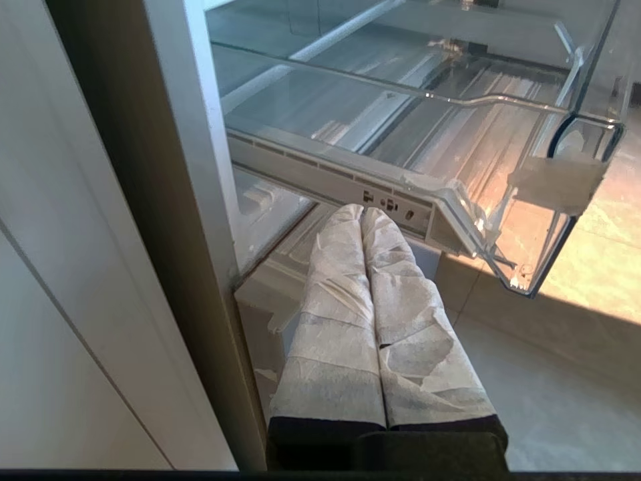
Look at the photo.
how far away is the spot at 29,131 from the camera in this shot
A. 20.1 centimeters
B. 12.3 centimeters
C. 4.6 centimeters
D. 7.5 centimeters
A
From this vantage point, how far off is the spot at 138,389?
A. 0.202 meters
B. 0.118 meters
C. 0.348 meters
C
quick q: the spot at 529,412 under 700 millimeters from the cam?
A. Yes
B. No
B
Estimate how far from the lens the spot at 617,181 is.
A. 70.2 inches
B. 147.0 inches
A
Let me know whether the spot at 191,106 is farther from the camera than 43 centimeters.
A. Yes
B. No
B
